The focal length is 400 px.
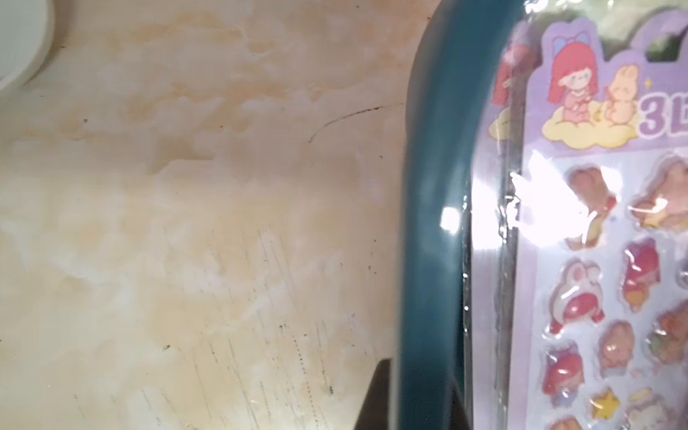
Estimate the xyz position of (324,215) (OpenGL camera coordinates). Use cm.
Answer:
(-0.8, 0.1, -20.3)

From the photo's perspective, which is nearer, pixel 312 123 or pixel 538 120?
pixel 538 120

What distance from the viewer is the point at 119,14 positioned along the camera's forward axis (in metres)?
0.19

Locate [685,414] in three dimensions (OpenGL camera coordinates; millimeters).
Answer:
(109, -60, -121)

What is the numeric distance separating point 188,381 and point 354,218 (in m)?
0.10

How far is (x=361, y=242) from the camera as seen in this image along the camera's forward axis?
0.20 m

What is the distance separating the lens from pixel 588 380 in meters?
0.12

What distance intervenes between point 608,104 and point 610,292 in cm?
5.1

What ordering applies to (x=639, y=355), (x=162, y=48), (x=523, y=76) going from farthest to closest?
(x=162, y=48) > (x=639, y=355) > (x=523, y=76)

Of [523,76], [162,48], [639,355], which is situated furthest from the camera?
[162,48]

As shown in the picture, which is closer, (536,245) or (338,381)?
(536,245)

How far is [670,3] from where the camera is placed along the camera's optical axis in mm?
85

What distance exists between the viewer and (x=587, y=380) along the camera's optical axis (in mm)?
117

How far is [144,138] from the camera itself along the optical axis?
0.19 meters

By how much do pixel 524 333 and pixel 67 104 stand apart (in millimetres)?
201

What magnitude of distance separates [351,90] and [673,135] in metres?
0.14

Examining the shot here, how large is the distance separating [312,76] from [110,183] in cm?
10.0

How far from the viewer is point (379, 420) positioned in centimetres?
7.9

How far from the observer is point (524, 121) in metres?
0.09

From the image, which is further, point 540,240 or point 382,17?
point 382,17

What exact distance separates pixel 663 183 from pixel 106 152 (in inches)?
8.38

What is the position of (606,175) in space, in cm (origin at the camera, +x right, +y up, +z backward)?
(7.1, 1.0, -9.9)

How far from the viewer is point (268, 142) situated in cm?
19.9
